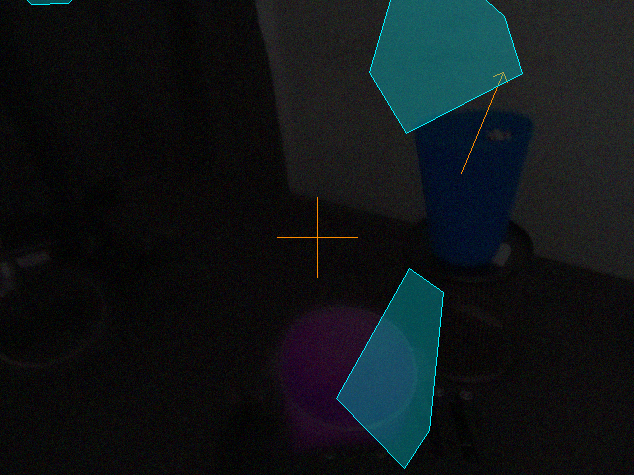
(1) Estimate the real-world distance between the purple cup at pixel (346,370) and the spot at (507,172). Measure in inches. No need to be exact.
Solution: Approx. 5 inches
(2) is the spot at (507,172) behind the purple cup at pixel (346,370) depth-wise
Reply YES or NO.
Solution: YES
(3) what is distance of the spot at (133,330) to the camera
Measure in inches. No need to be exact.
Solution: Approx. 15 inches
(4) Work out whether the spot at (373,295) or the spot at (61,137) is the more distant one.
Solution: The spot at (61,137)
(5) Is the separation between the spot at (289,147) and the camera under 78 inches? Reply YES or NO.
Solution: YES
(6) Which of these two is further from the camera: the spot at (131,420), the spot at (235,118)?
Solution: The spot at (235,118)
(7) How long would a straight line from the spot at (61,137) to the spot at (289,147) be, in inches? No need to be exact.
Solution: Approx. 19 inches
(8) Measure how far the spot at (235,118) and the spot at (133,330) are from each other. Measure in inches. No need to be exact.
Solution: Approx. 24 inches
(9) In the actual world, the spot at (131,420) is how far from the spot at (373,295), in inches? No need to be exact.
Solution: Approx. 9 inches
